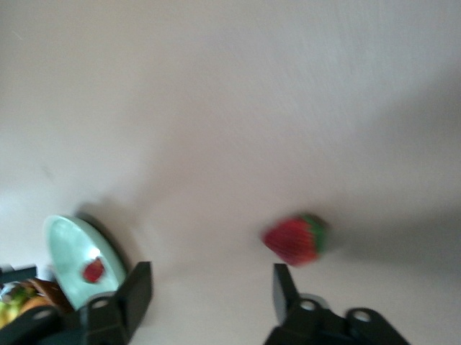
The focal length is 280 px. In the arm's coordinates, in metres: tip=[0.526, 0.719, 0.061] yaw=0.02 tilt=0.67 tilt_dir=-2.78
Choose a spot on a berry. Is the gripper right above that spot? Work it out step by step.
Berry: pixel (294, 239)
Spot straight below the gripper: (268, 228)
Error right in the image ≈ 0.026 m
Error up in the image ≈ 0.005 m (measured parallel to the ground, though from here the point appears below the landing spot)
Image right, in the arm's axes = (cos(yaw), sin(yaw)) = (cos(0.02), sin(0.02)) = (1.000, 0.020)
Image up, in the arm's axes = (-sin(yaw), cos(yaw)) = (-0.020, 1.000)
Move = error right * image right + error up * image up = 0.026 * (1.000, 0.020) + 0.005 * (-0.020, 1.000) = (0.026, 0.006) m
New position = tip + move = (0.526, 0.719) + (0.026, 0.006) = (0.552, 0.725) m
Distance to move = sqrt(0.026^2 + 0.006^2) = 0.027 m
Lined up (within 0.02 m)? 0.027 >= 0.02, so no
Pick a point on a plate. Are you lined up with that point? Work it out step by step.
Plate: pixel (68, 249)
Spot straight below the gripper: (268, 228)
Error right in the image ≈ -0.360 m
Error up in the image ≈ -0.152 m
Image right, in the arm's axes = (cos(yaw), sin(yaw)) = (cos(0.02), sin(0.02)) = (1.000, 0.020)
Image up, in the arm's axes = (-sin(yaw), cos(yaw)) = (-0.020, 1.000)
Move = error right * image right + error up * image up = -0.360 * (1.000, 0.020) + (-0.152) * (-0.020, 1.000) = (-0.357, -0.159) m
New position = tip + move = (0.526, 0.719) + (-0.357, -0.159) = (0.169, 0.560) m
Distance to move = sqrt((-0.357)^2 + (-0.159)^2) = 0.391 m
Lined up (within 0.02 m)? 0.391 >= 0.02, so no
